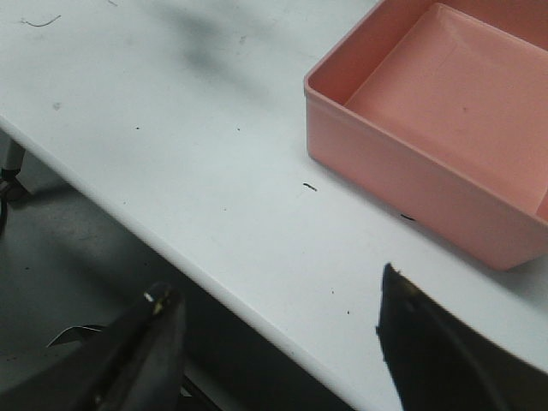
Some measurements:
I wonder if the spot at (24, 350) is further away from the camera than the spot at (489, 105). Answer: yes
what depth is the spot at (158, 318) at
A rough figure will do. Say it as you would aloud. Answer: ten centimetres
Is it the case that the spot at (486, 395) lies farther from the camera than the spot at (229, 302)? Answer: no
In this picture, how far from the camera is the spot at (128, 271)? A rough figure will do. Say it as you would aloud. Answer: one hundred eighteen centimetres
If I drew a straight line from the spot at (489, 105) to the spot at (229, 302), how long would it be? A rough figure will do. Say it as you would aloud. Answer: thirty-five centimetres
